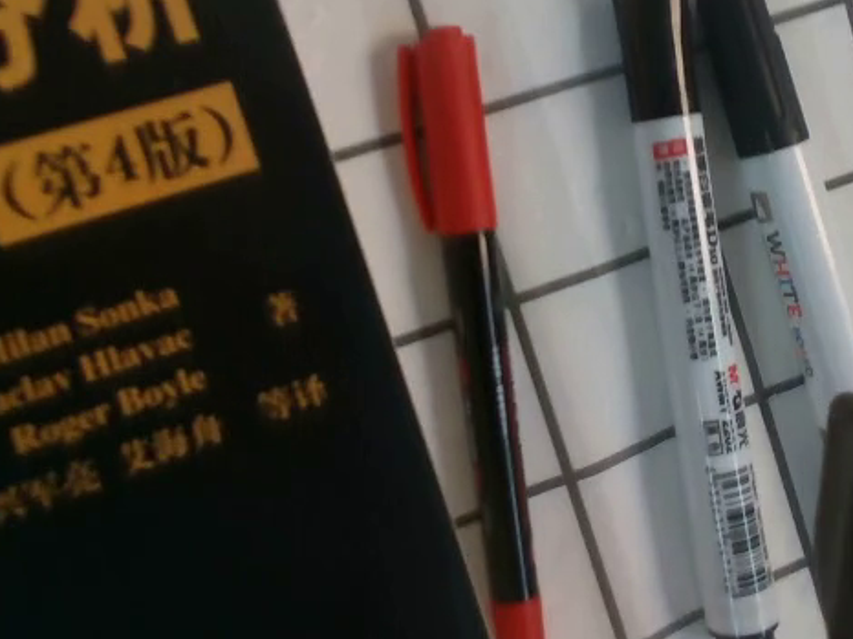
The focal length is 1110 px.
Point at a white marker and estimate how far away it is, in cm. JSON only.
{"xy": [703, 357], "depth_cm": 23.6}
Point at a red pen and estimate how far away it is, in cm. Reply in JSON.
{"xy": [438, 70], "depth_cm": 22.1}
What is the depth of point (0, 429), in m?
0.178
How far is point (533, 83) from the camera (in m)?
0.237
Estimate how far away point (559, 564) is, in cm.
24.3
